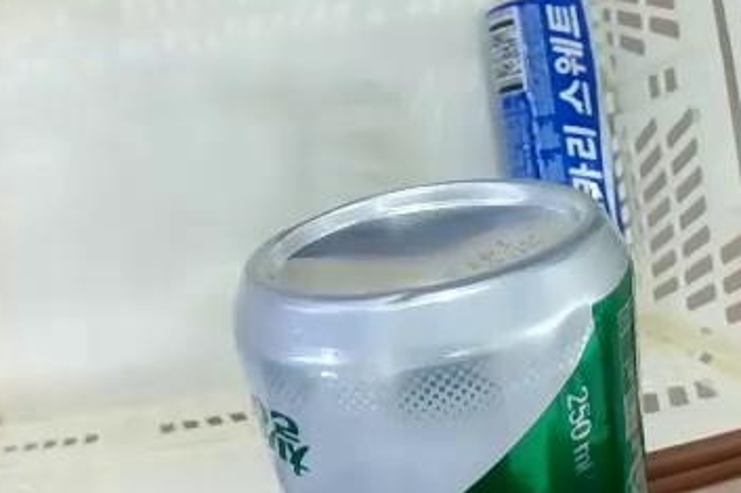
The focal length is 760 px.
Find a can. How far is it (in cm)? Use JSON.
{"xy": [536, 32], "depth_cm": 34.2}
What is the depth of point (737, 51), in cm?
23.7
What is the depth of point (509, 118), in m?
0.358
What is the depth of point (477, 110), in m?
0.389
